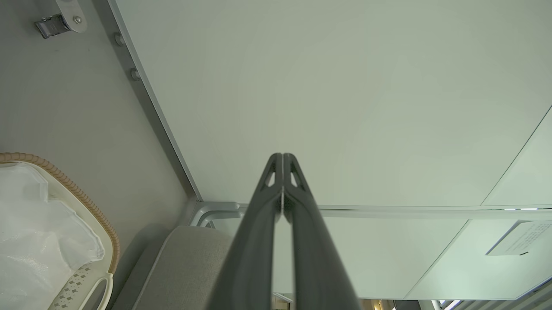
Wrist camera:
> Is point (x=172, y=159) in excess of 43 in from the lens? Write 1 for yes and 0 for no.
0
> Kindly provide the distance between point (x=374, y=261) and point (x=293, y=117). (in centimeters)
approx 97.2 cm
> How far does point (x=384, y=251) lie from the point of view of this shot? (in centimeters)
Maybe 103.0 cm.
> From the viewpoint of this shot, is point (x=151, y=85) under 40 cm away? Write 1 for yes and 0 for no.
0
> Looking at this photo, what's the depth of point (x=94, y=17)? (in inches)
It's 19.5 in away.
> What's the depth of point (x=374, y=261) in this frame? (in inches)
It's about 43.4 in away.
